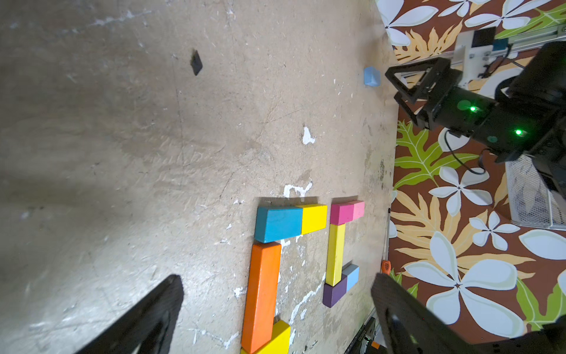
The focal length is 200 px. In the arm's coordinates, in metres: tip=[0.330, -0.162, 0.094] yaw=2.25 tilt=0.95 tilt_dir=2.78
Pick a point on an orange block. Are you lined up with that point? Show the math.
Orange block: at (266, 252)
Going straight down, the gripper lands at: (196, 243)
Error right in the picture ≈ 0.060 m
Error up in the picture ≈ -0.023 m
Picture right, in the arm's axes = (cos(yaw), sin(yaw)) = (cos(2.25), sin(2.25)) = (-0.628, 0.778)
Picture up, in the arm's axes = (-sin(yaw), cos(yaw)) = (-0.778, -0.628)
Move = error right × picture right + error up × picture up = 0.060 × (-0.628, 0.778) + (-0.023) × (-0.778, -0.628) = (-0.020, 0.061) m
Target = tip + move = (0.330, -0.162) + (-0.020, 0.061) = (0.310, -0.101) m
Distance to move = √((-0.020)² + 0.061²) = 0.064 m
Lined up (within 0.02 m)? 0.064 ≥ 0.02, so no
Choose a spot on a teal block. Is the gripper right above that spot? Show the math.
Teal block: at (278, 221)
Going straight down, the gripper lands at: (196, 243)
Error right in the picture ≈ 0.075 m
Error up in the picture ≈ 0.001 m
Picture right, in the arm's axes = (cos(yaw), sin(yaw)) = (cos(2.25), sin(2.25)) = (-0.628, 0.778)
Picture up, in the arm's axes = (-sin(yaw), cos(yaw)) = (-0.778, -0.628)
Move = error right × picture right + error up × picture up = 0.075 × (-0.628, 0.778) + 0.001 × (-0.778, -0.628) = (-0.048, 0.058) m
Target = tip + move = (0.330, -0.162) + (-0.048, 0.058) = (0.282, -0.104) m
Distance to move = √((-0.048)² + 0.058²) = 0.075 m
Lined up (within 0.02 m)? 0.075 ≥ 0.02, so no
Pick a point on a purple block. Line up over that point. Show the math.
Purple block: at (333, 293)
Going straight down, the gripper lands at: (196, 243)
Error right in the picture ≈ 0.210 m
Error up in the picture ≈ -0.133 m
Picture right, in the arm's axes = (cos(yaw), sin(yaw)) = (cos(2.25), sin(2.25)) = (-0.628, 0.778)
Picture up, in the arm's axes = (-sin(yaw), cos(yaw)) = (-0.778, -0.628)
Move = error right × picture right + error up × picture up = 0.210 × (-0.628, 0.778) + (-0.133) × (-0.778, -0.628) = (-0.028, 0.247) m
Target = tip + move = (0.330, -0.162) + (-0.028, 0.247) = (0.302, 0.085) m
Distance to move = √((-0.028)² + 0.247²) = 0.249 m
Lined up before the move (within 0.02 m)? 0.249 ≥ 0.02, so no
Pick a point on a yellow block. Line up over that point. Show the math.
Yellow block: at (337, 230)
Going straight down, the gripper lands at: (196, 243)
Error right in the picture ≈ 0.221 m
Error up in the picture ≈ -0.043 m, ignoring height (the point only appears above the landing spot because of the viewpoint)
Picture right, in the arm's axes = (cos(yaw), sin(yaw)) = (cos(2.25), sin(2.25)) = (-0.628, 0.778)
Picture up, in the arm's axes = (-sin(yaw), cos(yaw)) = (-0.778, -0.628)
Move = error right × picture right + error up × picture up = 0.221 × (-0.628, 0.778) + (-0.043) × (-0.778, -0.628) = (-0.105, 0.199) m
Target = tip + move = (0.330, -0.162) + (-0.105, 0.199) = (0.225, 0.037) m
Distance to move = √((-0.105)² + 0.199²) = 0.225 m
Lined up before the move (within 0.02 m)? 0.225 ≥ 0.02, so no
